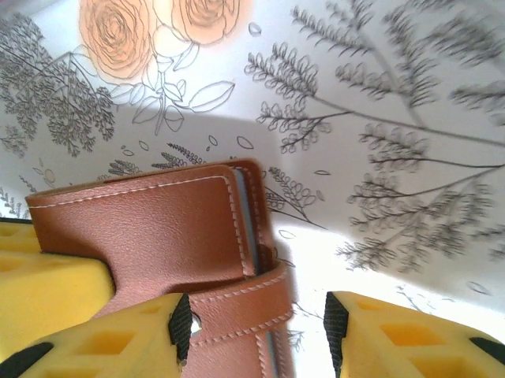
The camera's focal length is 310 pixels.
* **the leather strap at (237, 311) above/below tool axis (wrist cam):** 0.8 cm down.
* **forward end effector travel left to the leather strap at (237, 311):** 0.5 cm.
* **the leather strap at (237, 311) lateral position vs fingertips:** 0.7 cm left.
